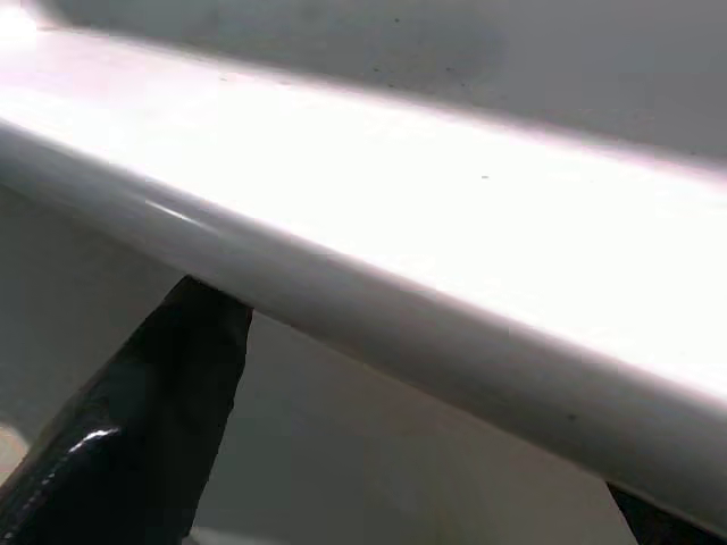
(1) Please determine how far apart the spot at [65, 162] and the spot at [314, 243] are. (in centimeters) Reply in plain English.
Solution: I'd say 5.0 cm.
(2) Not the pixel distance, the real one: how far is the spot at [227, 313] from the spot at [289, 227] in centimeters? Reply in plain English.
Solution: It's about 2.3 cm.
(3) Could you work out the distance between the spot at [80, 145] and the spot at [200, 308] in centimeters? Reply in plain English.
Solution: That's roughly 3.7 cm.
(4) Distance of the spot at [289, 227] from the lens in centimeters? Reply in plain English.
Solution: 6.7 cm from the camera.
